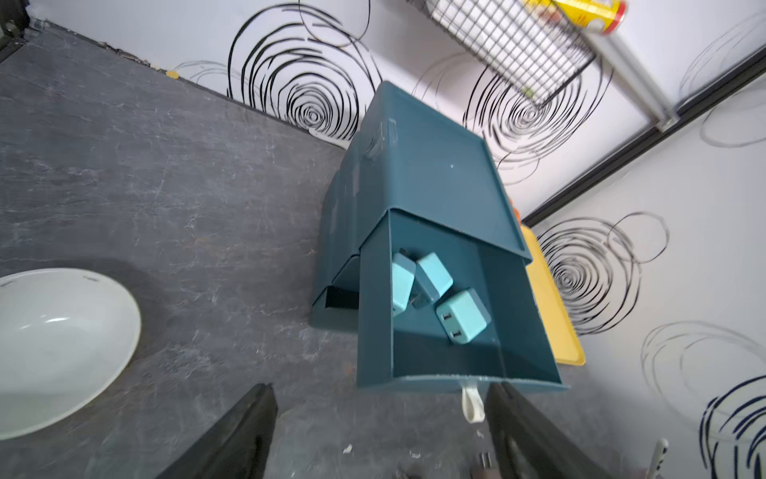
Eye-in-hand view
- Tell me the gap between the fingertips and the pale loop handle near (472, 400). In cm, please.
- Distance is 15.7 cm.
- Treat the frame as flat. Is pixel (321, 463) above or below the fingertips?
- Pixel (321, 463) appears below the fingertips in the frame.
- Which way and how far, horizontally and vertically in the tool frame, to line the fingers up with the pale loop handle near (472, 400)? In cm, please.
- It's 7.4 cm to the right and 11.6 cm down.
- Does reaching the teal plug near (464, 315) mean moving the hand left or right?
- Going by the photo, right.
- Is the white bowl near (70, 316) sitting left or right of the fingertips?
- Easy: left.
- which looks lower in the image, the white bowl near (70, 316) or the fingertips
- The fingertips are lower in the image.
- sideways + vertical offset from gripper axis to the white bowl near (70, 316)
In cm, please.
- The sideways and vertical offset from the gripper's axis to the white bowl near (70, 316) is 28.1 cm to the left and 7.7 cm down.
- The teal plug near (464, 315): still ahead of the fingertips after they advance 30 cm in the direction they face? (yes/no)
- No
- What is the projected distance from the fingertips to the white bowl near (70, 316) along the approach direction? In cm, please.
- About 12.6 cm along the axis.
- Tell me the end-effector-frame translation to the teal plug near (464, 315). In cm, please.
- In the gripper frame, the offset from the fingertips to the teal plug near (464, 315) is 8.5 cm to the right, 9.5 cm down and 14.8 cm forward.
